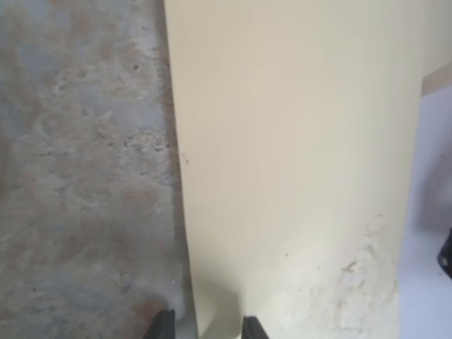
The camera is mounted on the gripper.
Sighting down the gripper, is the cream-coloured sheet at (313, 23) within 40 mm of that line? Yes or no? no
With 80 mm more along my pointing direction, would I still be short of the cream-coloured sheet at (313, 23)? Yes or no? no
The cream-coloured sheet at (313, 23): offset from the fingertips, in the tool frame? right by 34 mm; up by 79 mm; forward by 39 mm
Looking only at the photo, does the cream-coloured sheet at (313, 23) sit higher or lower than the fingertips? higher
